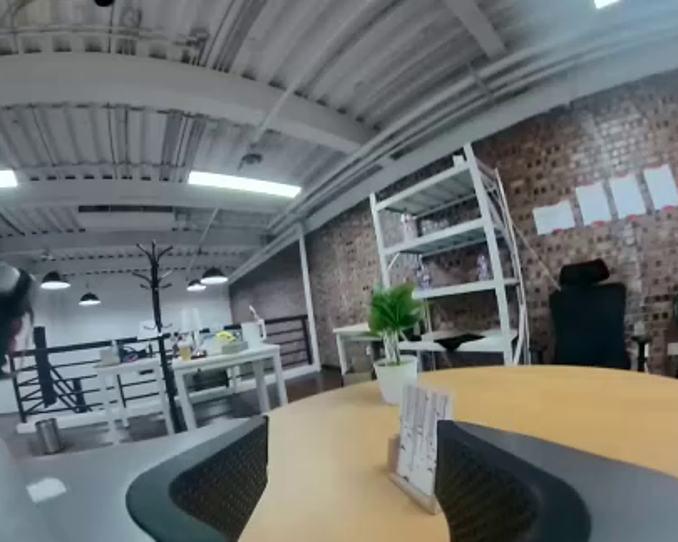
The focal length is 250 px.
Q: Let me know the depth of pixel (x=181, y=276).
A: Estimated at 17.6 feet.
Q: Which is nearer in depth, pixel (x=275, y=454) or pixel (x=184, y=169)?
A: Pixel (x=275, y=454) is closest.
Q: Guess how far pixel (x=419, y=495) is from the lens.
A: The depth is 0.7 feet.
